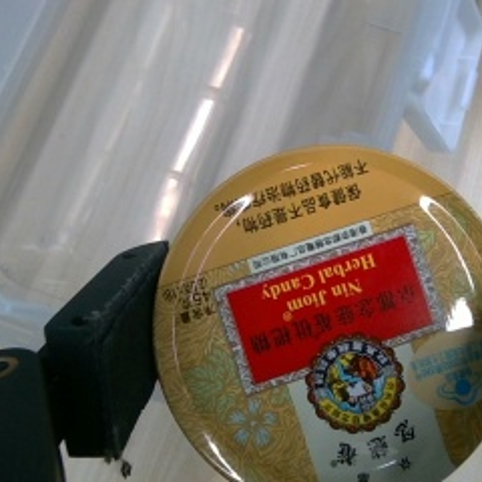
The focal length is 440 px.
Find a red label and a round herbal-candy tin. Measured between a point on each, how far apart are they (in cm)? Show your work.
Red label: at (356, 294), depth ~ 8.0 cm
Round herbal-candy tin: at (334, 322), depth ~ 8.0 cm
Difference in the image plane ~ 0.7 cm
Depth difference = 8.0 - 8.0 = 0.0 cm
Distance = sqrt(difference in the image plane**2 + depth difference**2) = sqrt(0.7**2 + 0.0**2) = 0.7 cm
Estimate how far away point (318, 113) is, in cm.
25.8
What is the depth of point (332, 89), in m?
0.261
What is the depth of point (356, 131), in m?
0.257
